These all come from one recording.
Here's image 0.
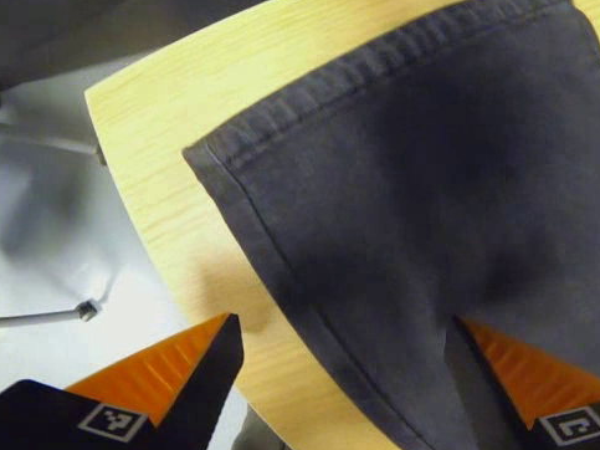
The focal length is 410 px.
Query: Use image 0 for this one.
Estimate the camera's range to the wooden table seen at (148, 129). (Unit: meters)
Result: 0.158 metres
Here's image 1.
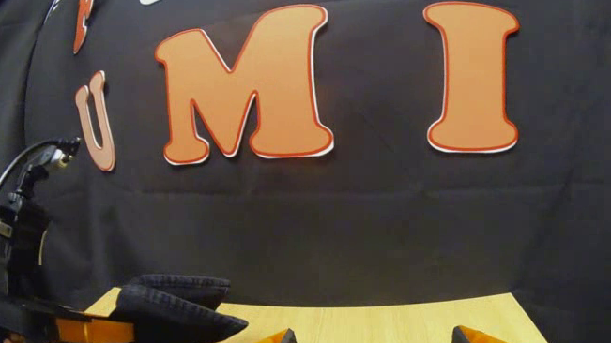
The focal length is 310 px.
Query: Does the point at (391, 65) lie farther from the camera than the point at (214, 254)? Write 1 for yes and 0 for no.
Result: 0
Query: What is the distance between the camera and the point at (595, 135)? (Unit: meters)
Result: 0.375 metres
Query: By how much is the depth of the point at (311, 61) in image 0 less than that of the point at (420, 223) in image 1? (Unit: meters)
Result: 0.369 metres
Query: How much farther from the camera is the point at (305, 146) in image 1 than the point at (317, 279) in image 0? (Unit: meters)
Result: 0.355 metres
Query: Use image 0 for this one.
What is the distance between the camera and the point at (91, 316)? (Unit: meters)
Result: 1.003 metres
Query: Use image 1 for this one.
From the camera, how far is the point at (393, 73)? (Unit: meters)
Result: 0.446 metres
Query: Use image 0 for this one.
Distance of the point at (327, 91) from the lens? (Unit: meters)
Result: 0.150 metres
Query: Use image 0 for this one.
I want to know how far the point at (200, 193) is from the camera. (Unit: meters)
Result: 0.160 metres
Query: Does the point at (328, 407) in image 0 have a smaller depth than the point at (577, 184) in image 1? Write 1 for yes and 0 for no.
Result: 1
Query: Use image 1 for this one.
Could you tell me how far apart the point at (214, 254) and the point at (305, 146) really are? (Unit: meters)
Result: 0.354 metres
